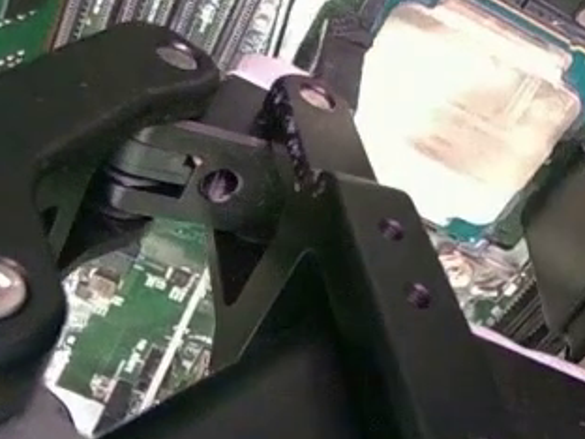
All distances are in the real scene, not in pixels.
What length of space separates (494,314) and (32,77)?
0.438 feet

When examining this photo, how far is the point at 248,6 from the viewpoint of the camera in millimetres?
146

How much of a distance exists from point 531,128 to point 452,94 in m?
0.018

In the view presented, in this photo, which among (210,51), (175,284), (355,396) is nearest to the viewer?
(355,396)

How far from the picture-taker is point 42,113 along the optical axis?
0.276ft

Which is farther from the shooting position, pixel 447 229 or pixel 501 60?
pixel 447 229

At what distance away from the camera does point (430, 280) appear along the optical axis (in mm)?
79

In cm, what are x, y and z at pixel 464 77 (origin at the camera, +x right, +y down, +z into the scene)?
(3.3, -2.7, 14.0)

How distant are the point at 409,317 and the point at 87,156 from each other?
1.62 inches

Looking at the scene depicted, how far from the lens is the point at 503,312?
0.610 ft

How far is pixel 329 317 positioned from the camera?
3.25 inches

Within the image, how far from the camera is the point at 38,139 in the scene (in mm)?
81

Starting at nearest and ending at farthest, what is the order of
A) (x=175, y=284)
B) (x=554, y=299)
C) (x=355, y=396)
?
(x=355, y=396) < (x=554, y=299) < (x=175, y=284)

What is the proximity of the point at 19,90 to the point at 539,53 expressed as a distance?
0.092 m

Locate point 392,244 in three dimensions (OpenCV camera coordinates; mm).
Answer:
(11, 3, 81)

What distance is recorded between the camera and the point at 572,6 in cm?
13.3

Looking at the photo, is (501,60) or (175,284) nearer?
(501,60)

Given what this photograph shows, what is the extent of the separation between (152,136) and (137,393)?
15.0 centimetres

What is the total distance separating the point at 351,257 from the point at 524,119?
0.259ft

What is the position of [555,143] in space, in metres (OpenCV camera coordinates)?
(0.054, -0.015, 0.146)

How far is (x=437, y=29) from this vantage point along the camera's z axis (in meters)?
0.136

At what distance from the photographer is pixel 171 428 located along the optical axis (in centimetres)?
6.5

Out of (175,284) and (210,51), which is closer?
(210,51)
